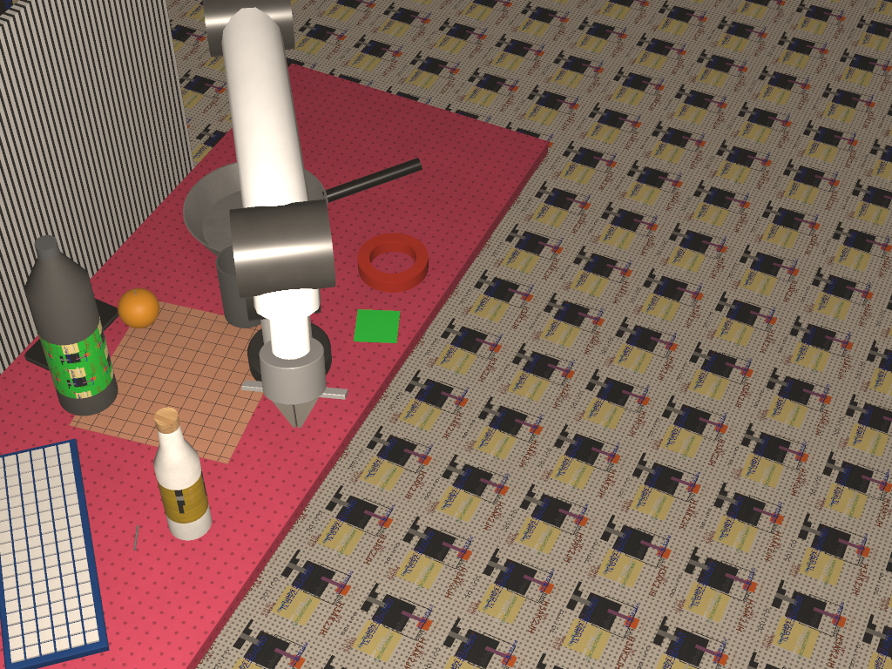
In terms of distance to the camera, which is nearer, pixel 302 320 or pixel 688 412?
pixel 302 320

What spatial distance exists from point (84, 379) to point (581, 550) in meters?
1.23

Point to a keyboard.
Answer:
(47, 560)

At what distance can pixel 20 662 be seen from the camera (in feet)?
5.95

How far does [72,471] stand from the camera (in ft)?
6.62

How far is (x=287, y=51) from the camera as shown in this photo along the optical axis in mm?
4080

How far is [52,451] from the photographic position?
2.04 metres

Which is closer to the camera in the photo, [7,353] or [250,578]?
[250,578]

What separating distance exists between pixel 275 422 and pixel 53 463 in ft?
1.05

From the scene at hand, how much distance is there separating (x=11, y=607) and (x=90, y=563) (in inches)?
4.52

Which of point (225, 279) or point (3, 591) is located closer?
point (3, 591)

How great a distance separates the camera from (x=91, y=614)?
185.7 cm

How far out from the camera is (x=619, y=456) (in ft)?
10.09

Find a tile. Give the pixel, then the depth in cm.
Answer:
(376,326), 222.9 cm

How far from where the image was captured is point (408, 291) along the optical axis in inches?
89.96

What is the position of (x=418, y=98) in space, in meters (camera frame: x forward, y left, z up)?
(3.931, 0.076, 0.652)

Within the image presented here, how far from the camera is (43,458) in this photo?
2.04 metres

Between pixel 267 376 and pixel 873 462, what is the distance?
1855 mm

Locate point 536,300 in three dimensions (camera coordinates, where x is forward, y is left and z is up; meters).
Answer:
(3.398, -0.216, 0.080)
